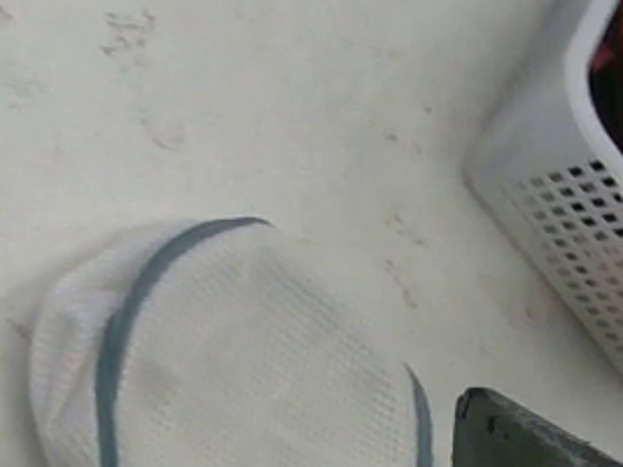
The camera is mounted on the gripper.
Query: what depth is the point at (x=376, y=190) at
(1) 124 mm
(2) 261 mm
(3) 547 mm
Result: (3) 547 mm
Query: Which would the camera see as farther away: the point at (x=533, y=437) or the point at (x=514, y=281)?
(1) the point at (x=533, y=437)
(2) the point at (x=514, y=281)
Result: (2) the point at (x=514, y=281)
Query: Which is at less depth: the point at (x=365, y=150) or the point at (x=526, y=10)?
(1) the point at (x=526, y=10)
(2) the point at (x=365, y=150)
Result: (2) the point at (x=365, y=150)
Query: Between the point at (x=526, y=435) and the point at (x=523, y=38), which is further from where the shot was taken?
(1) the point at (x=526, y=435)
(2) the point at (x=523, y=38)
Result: (2) the point at (x=523, y=38)
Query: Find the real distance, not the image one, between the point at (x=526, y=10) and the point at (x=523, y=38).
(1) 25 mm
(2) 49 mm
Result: (1) 25 mm
